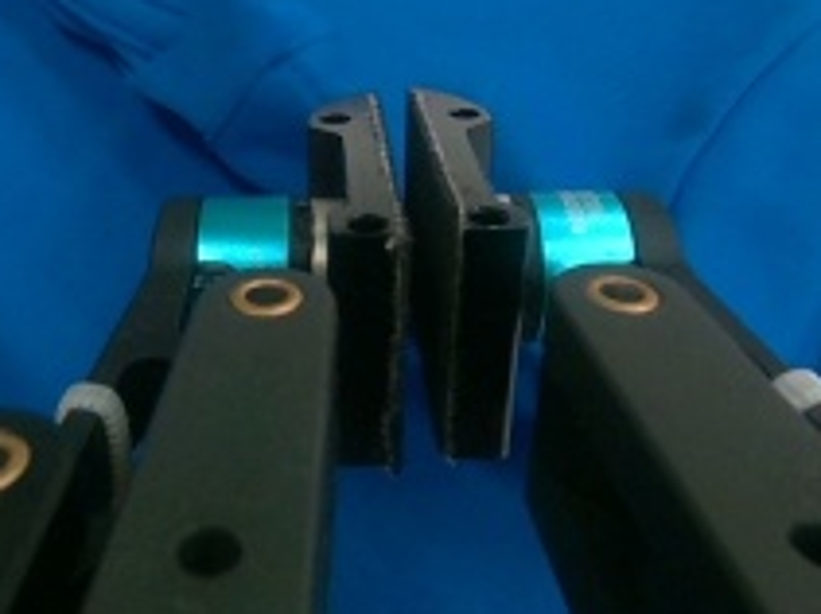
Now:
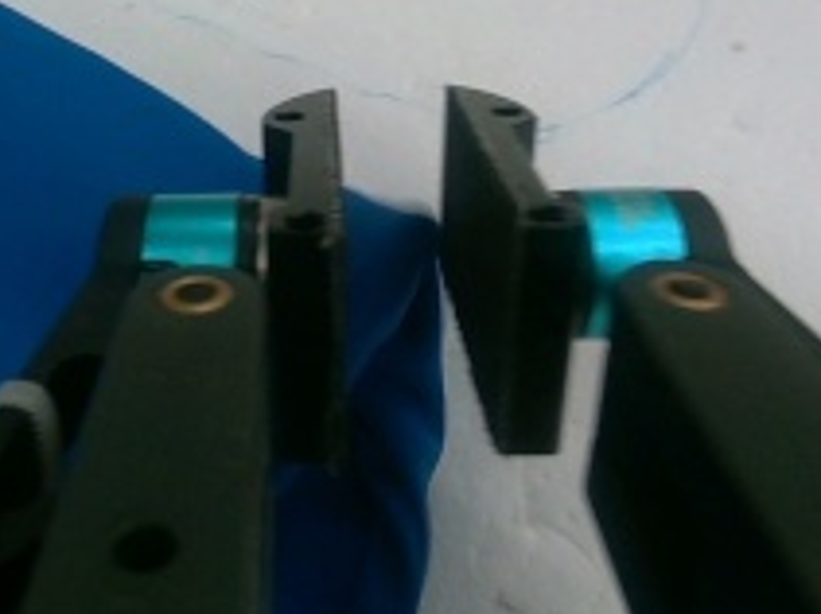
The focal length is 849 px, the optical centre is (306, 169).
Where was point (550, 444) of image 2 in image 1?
on the gripper
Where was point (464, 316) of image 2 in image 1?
on the gripper
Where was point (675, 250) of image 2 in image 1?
on the gripper
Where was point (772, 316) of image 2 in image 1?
on the gripper
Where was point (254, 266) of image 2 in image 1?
on the gripper
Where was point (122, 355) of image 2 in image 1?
on the gripper
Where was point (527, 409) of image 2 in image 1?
on the gripper
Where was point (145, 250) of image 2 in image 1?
on the gripper
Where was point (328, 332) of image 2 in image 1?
on the gripper
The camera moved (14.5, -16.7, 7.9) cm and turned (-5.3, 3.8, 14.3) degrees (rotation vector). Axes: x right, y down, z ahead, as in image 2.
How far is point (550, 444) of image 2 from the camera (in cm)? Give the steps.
In image 1: it moves with the camera, so can't triangulate
Depth: about 8.8 cm
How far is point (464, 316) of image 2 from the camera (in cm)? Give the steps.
In image 1: it moves with the camera, so can't triangulate
Depth: about 9.8 cm
